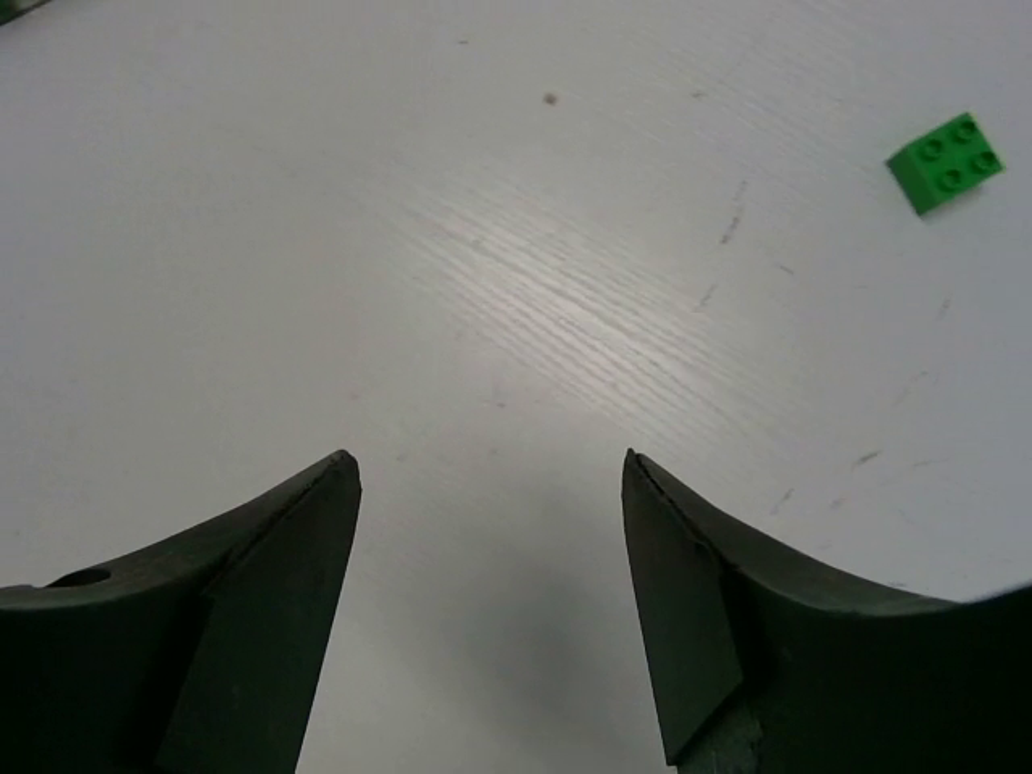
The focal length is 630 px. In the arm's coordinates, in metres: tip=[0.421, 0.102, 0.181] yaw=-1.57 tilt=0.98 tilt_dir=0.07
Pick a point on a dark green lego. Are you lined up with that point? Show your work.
Dark green lego: at (947, 162)
Spot straight below the gripper: (537, 459)
Gap right in the image ~ 0.186 m
Gap up in the image ~ 0.134 m
Image right, in the arm's axes = (cos(yaw), sin(yaw)) = (cos(-1.57), sin(-1.57)) = (0.001, -1.000)
Image up, in the arm's axes = (-sin(yaw), cos(yaw)) = (1.000, 0.001)
Move = gap right * image right + gap up * image up = 0.186 * (0.001, -1.000) + 0.134 * (1.000, 0.001) = (0.134, -0.186) m
Target = tip + move = (0.421, 0.102) + (0.134, -0.186) = (0.555, -0.084) m
Distance to move = sqrt(0.134**2 + (-0.186)**2) = 0.229 m
Lined up (within 0.02 m)? 0.229 >= 0.02, so no
